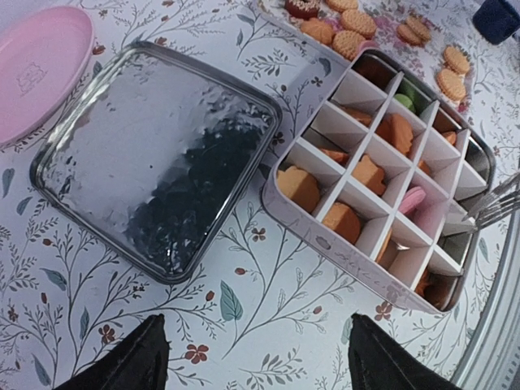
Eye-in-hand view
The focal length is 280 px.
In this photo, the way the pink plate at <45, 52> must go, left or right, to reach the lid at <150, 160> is right.
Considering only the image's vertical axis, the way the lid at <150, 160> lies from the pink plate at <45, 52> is down.
